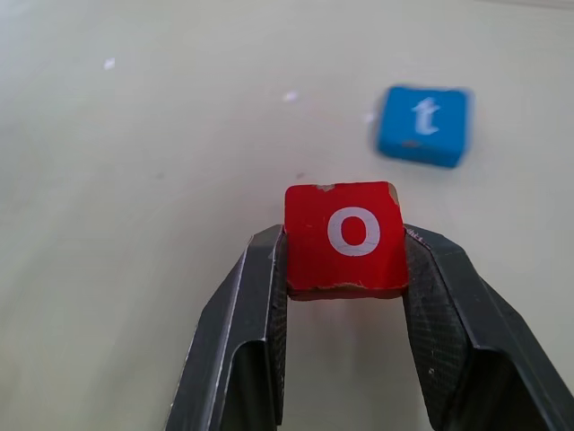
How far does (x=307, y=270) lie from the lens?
0.092 metres

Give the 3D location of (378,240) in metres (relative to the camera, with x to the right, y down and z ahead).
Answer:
(0.025, 0.007, 0.095)

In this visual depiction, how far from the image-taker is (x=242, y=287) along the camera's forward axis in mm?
71

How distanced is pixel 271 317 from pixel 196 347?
1.4 cm

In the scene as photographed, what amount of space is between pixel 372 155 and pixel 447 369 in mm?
93

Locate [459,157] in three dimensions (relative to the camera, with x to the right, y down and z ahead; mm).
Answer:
(66, -21, 132)

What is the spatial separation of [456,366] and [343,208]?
51 mm

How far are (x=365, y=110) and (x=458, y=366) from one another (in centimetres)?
11.8

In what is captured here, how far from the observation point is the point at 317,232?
9.8cm

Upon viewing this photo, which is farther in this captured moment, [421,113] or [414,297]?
[421,113]

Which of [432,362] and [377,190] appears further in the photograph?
[377,190]

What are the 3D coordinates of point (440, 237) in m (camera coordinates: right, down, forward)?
(0.038, 0.005, 0.085)

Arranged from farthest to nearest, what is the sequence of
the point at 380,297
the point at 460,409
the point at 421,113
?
1. the point at 421,113
2. the point at 380,297
3. the point at 460,409

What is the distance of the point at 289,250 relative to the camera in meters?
0.095

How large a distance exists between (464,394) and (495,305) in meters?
0.017

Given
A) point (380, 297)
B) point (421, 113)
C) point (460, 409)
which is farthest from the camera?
point (421, 113)

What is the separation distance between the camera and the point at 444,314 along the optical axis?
0.065m

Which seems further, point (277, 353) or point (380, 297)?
point (380, 297)

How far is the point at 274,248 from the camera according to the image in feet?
0.278

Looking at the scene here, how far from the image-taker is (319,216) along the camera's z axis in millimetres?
101

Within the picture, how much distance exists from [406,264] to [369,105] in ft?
0.292

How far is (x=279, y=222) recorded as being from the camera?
0.396 ft

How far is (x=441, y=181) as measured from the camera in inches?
5.17
